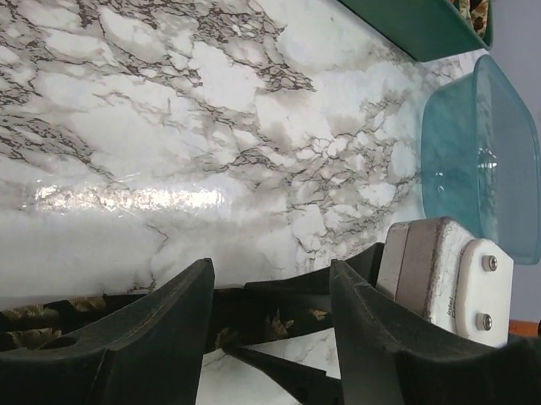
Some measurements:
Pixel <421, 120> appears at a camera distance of 51.1 cm.
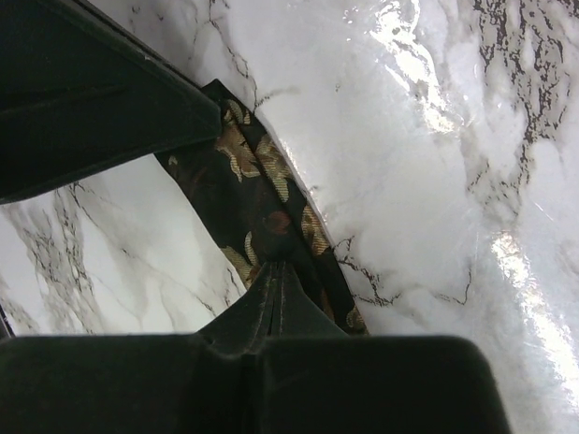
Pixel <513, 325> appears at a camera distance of 12.9 cm.
